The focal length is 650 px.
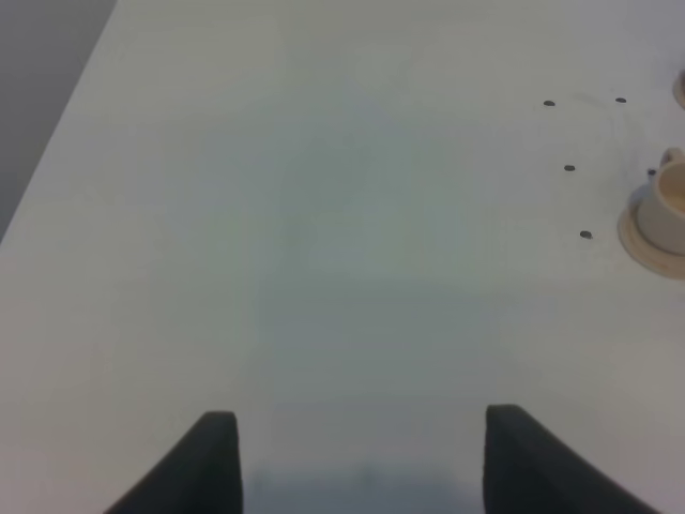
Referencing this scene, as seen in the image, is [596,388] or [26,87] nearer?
[596,388]

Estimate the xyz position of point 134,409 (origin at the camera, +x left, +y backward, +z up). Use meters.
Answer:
(0.109, -0.347, -0.082)

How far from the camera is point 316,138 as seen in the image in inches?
18.37

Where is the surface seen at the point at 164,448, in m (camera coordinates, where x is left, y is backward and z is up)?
(0.090, -0.333, -0.099)

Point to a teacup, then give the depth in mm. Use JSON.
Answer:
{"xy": [669, 205], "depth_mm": 388}

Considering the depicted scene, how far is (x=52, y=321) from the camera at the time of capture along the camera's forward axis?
0.383 meters

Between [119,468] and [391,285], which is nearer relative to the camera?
[119,468]

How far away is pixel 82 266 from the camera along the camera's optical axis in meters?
0.407

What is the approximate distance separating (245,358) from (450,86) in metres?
0.268

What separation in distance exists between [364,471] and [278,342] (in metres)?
0.087

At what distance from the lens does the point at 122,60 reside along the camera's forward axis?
0.533 meters

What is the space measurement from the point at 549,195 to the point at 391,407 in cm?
18.2

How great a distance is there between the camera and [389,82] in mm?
503

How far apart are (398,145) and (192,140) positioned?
0.488 feet

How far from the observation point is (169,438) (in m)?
0.336

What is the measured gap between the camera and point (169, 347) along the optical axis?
0.368 metres

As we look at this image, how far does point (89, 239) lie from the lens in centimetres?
42.0

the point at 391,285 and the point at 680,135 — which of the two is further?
the point at 680,135
